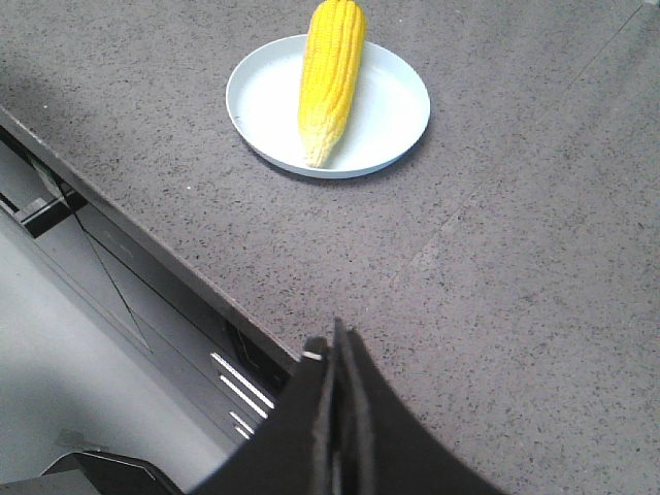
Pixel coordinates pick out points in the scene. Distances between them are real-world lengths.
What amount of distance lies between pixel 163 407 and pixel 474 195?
3.004 ft

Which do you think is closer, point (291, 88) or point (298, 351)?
point (298, 351)

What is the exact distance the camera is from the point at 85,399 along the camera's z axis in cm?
110.2

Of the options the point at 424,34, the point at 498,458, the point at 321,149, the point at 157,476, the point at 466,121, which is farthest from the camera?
the point at 157,476

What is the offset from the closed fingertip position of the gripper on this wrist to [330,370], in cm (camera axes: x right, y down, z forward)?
(-0.2, -0.7, -2.1)

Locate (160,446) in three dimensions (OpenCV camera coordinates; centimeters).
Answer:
(-34.4, 43.5, 106.0)

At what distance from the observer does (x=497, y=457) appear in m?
0.312

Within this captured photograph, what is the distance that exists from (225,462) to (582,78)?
0.577 metres

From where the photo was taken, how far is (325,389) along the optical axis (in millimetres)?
88

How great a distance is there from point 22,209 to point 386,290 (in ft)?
1.688

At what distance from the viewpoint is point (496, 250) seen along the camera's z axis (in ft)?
1.314

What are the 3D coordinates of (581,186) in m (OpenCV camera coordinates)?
(0.222, -0.043, 0.446)

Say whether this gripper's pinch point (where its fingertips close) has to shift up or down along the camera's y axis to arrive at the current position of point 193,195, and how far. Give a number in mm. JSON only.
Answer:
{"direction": "up", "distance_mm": 64}

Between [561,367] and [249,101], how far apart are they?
1.106 feet

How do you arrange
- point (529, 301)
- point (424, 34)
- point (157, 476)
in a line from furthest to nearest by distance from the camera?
point (157, 476), point (424, 34), point (529, 301)

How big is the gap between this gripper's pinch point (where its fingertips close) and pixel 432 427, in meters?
0.230

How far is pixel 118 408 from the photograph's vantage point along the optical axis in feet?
3.592

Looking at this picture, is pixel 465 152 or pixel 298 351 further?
pixel 465 152

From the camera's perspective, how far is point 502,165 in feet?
1.491

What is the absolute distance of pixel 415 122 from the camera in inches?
18.16

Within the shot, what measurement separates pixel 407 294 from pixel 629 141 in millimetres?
284

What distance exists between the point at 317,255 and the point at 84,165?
20.7cm

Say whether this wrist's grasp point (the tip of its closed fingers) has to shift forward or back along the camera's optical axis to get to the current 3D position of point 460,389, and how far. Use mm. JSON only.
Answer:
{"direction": "forward", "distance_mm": 218}

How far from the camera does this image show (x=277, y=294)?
0.363 meters

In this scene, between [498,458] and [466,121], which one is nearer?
[498,458]

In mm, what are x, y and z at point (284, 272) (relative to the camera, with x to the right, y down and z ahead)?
(-32, 27, 374)

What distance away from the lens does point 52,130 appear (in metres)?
0.439
